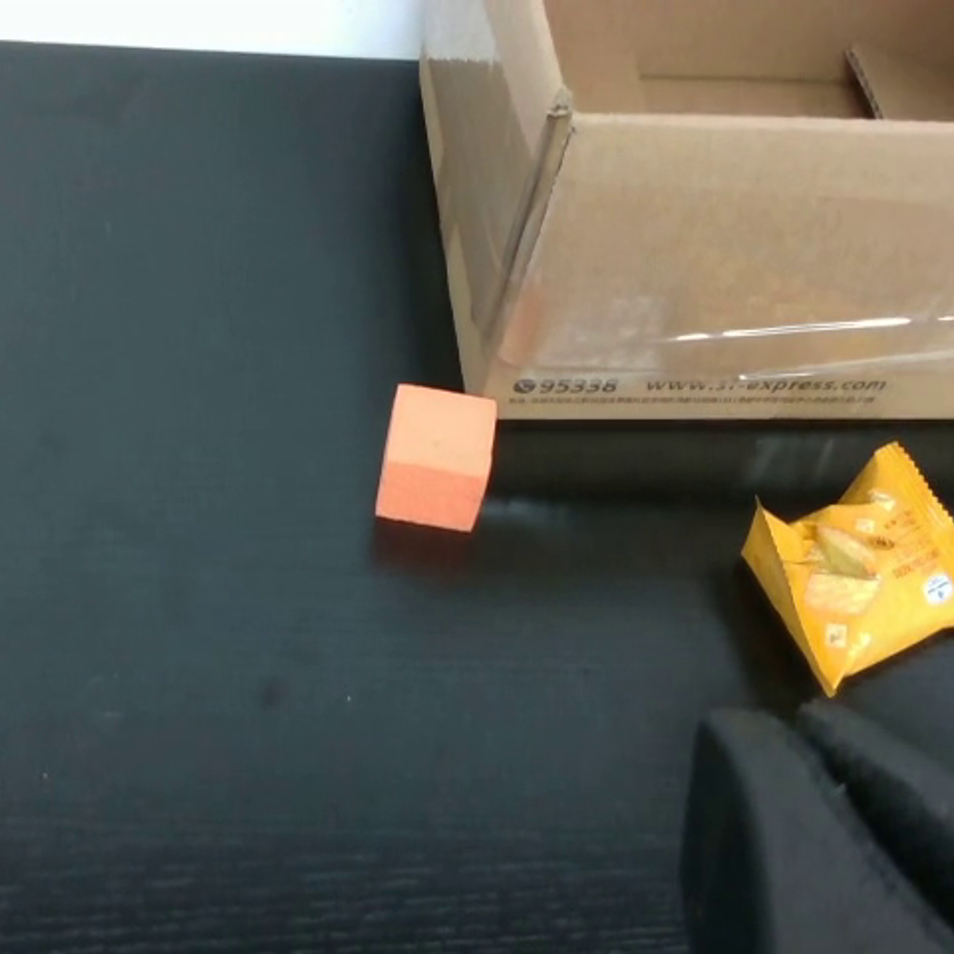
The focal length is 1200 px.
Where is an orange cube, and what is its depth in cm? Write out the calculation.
Position in the image: (436, 468)
Endpoints: (427, 526), (449, 392)
Apparent size = sqrt((449 - 427)^2 + (526 - 392)^2) = 136 px
Real size: about 5.0 cm
Depth = focal length * real size / apparent size = 1200 * 5.0 / 136 = 44.1 cm
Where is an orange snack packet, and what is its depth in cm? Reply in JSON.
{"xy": [861, 575], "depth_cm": 41.6}
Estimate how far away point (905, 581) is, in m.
0.42
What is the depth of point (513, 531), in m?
0.45
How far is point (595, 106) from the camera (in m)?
0.57
